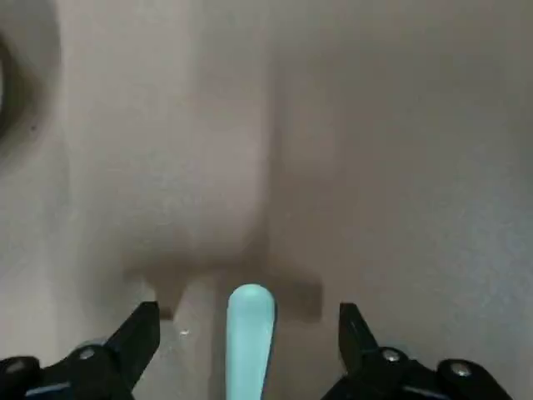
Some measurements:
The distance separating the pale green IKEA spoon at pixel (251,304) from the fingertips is 7 mm.
